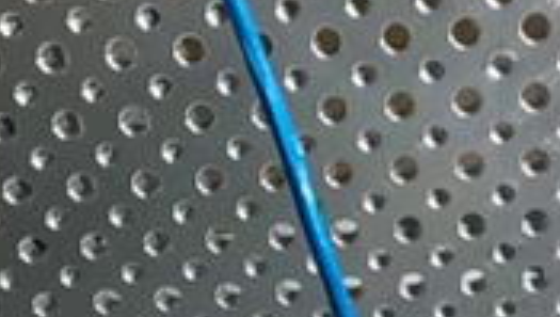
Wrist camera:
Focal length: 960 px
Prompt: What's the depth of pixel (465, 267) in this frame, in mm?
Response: That's 302 millimeters.

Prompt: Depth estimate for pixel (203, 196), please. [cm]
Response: 30.5 centimeters from the camera.

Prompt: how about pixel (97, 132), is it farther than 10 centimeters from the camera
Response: Yes

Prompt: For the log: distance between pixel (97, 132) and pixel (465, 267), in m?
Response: About 0.121 meters apart.

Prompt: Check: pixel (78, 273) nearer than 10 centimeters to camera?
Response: No

